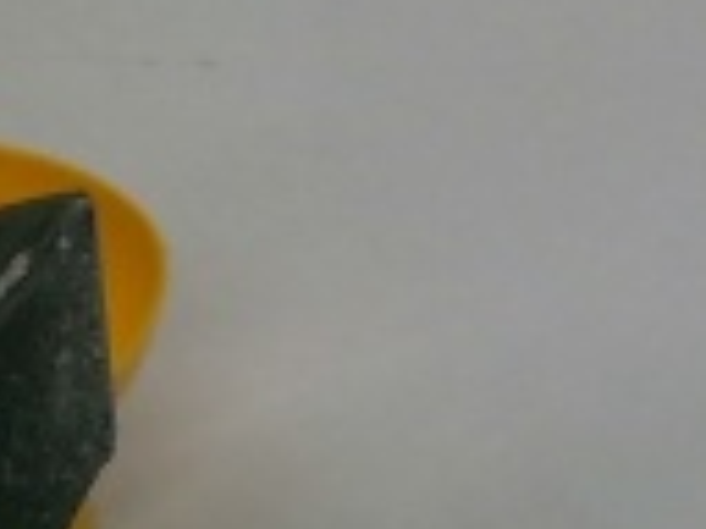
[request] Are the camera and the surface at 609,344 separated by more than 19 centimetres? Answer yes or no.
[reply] Yes.
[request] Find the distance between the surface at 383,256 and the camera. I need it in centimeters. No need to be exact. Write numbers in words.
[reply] Twenty-six centimetres.
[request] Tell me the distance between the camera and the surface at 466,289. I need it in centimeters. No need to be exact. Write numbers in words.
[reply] Twenty-six centimetres.
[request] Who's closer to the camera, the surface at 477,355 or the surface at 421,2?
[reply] The surface at 477,355.
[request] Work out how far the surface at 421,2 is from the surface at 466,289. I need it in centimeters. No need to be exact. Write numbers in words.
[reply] Ten centimetres.
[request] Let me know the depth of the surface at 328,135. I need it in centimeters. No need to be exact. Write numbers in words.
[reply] Twenty-nine centimetres.
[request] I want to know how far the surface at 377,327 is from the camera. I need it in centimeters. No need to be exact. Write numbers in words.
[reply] Twenty-five centimetres.
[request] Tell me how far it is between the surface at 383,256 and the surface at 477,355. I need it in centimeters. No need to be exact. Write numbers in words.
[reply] Three centimetres.
